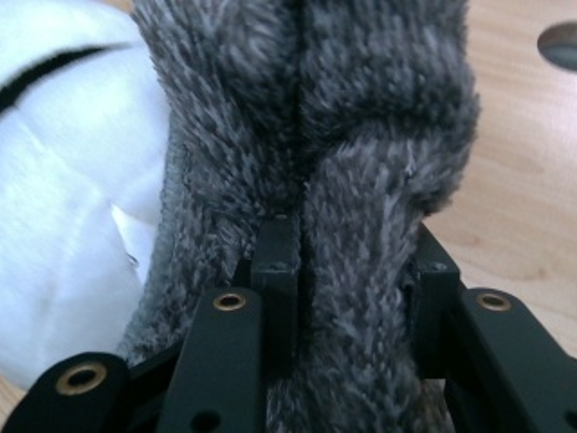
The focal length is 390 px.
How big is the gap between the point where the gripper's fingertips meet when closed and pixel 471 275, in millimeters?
115

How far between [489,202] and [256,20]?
0.586 ft

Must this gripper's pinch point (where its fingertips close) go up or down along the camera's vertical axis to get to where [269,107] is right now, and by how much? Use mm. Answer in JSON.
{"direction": "up", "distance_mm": 30}

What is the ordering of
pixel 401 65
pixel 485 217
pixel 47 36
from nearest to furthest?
pixel 401 65
pixel 47 36
pixel 485 217

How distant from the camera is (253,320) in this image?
0.066m

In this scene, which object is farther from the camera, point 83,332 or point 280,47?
point 83,332

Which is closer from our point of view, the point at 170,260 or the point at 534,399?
the point at 534,399

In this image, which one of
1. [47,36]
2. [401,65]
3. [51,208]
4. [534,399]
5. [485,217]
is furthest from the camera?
[485,217]

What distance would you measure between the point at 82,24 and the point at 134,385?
6.45 inches

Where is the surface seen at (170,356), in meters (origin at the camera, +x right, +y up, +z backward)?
(-0.020, -0.024, -0.068)

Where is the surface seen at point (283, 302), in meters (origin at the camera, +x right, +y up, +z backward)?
(-0.001, -0.016, -0.075)

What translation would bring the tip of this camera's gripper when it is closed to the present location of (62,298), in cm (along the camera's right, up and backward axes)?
(-8.4, -1.9, -1.2)

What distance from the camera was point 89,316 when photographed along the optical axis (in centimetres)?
11.5

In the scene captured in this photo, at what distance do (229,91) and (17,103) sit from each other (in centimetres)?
9.1

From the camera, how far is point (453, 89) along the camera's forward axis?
2.86 inches

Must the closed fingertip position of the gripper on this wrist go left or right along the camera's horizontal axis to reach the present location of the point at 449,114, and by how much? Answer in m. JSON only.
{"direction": "right", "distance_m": 0.018}

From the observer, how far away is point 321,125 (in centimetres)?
8.2

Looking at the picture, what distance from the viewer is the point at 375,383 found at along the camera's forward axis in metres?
0.071

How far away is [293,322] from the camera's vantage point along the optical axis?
76mm

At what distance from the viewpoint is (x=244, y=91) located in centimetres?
8.2

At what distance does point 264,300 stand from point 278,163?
33 millimetres

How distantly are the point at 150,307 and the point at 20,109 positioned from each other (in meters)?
0.081

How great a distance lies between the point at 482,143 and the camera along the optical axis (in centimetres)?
22.7

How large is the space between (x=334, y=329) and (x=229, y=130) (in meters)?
0.047

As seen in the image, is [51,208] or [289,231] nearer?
[289,231]

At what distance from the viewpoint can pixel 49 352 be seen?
0.420 ft

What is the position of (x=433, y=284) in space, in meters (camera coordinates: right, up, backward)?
(0.027, -0.013, -0.073)
